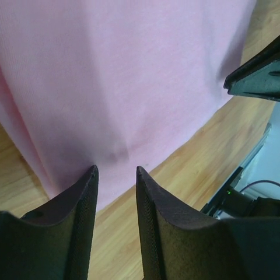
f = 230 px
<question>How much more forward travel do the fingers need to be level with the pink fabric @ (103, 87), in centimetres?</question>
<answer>2.5 cm ahead.</answer>
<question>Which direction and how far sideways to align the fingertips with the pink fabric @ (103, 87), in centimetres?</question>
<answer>Just about 0.7 cm to the left.</answer>
